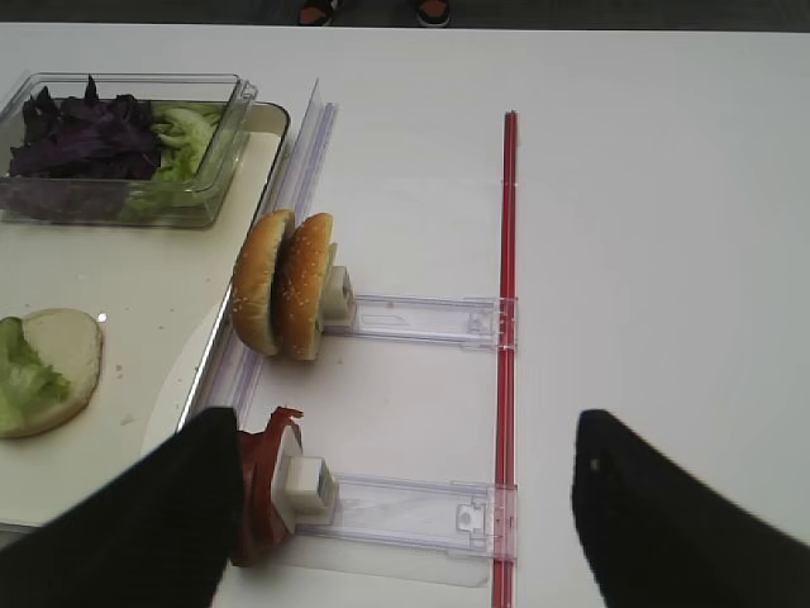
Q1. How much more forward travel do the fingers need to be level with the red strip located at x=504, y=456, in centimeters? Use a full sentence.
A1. The gripper's remaining advance to be level with the red strip located at x=504, y=456 is 19.5 centimeters.

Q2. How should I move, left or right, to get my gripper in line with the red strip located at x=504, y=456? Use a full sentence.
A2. Relative to the end effector, the red strip located at x=504, y=456 falls on the right.

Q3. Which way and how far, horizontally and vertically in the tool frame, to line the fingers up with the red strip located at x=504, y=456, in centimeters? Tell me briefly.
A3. Move the gripper 5.6 centimeters right and 14.8 centimeters down.

